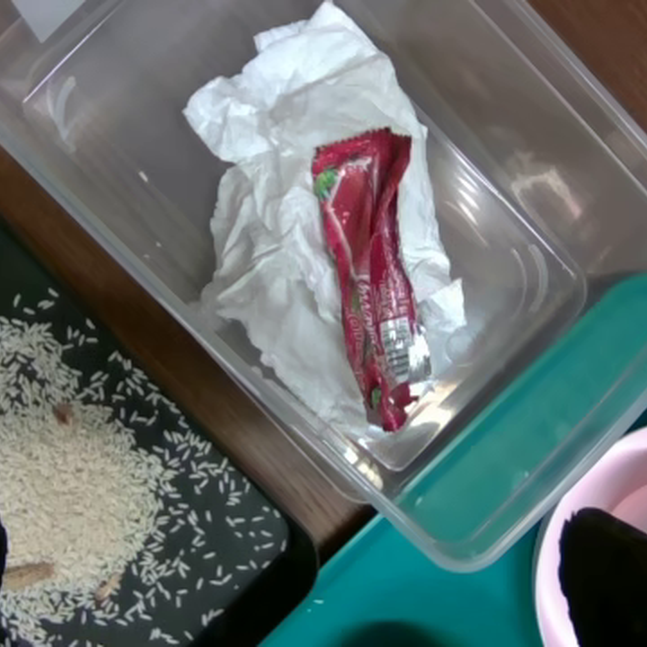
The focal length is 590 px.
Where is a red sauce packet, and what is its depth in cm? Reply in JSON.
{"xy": [362, 162], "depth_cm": 27.1}
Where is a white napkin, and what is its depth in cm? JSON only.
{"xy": [313, 92], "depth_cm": 29.1}
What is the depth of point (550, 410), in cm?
30.9
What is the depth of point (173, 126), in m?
0.321
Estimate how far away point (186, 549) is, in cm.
32.1
